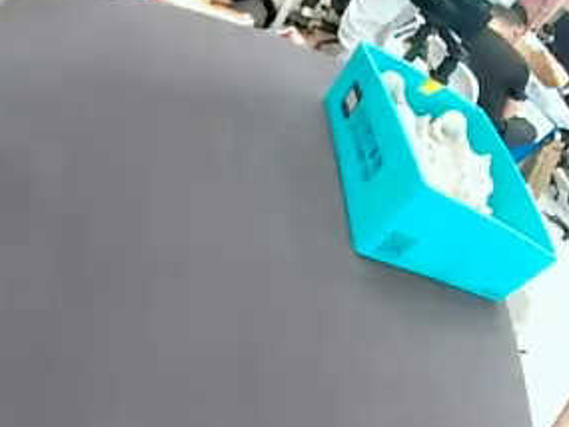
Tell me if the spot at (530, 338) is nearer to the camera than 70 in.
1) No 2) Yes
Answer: 2) Yes
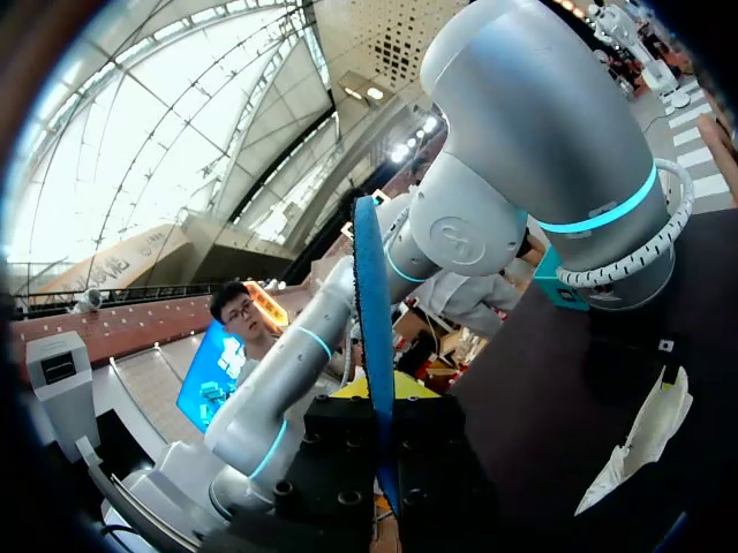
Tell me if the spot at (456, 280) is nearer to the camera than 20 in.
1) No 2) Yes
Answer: 1) No
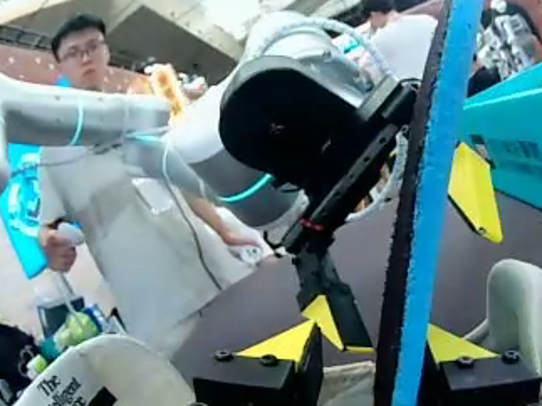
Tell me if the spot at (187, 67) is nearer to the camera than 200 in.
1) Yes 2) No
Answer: 2) No
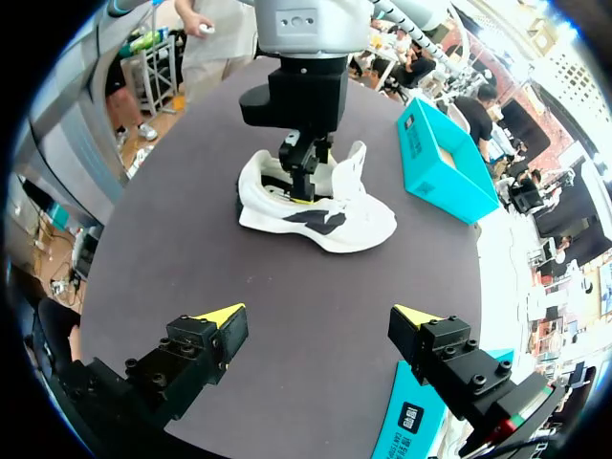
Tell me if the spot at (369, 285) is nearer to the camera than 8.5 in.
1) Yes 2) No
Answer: 2) No
